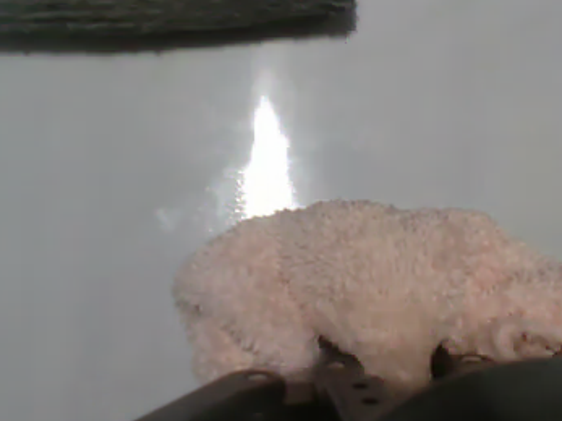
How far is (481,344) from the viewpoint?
0.473 feet

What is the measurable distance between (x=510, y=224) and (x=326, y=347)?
138mm

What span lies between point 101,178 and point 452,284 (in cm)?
15.7

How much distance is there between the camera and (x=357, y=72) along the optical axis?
0.27 metres

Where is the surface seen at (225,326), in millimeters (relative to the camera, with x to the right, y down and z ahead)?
(-12, 24, 154)

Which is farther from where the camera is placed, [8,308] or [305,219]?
[8,308]

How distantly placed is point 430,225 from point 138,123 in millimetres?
145

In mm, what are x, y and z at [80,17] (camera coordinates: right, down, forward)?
(-69, -66, 247)

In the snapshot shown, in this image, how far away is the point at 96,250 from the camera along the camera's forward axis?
0.866ft

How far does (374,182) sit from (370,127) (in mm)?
21

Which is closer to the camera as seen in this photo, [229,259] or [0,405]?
[229,259]

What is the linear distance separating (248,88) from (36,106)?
0.264ft

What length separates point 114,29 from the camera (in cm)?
25.6

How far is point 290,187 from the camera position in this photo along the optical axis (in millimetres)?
267

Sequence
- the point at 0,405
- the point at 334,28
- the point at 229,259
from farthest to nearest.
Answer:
the point at 334,28, the point at 0,405, the point at 229,259

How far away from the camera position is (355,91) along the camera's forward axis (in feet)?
0.89

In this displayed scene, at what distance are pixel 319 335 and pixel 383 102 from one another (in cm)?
14.0

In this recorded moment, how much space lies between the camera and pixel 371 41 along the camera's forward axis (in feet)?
0.90

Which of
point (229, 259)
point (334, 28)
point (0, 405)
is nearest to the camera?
point (229, 259)

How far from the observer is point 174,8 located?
248 millimetres

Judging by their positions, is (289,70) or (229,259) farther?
(289,70)

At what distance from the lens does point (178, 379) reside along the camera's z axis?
257 mm

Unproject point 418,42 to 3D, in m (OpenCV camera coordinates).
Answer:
(0.052, -0.063, 0.275)
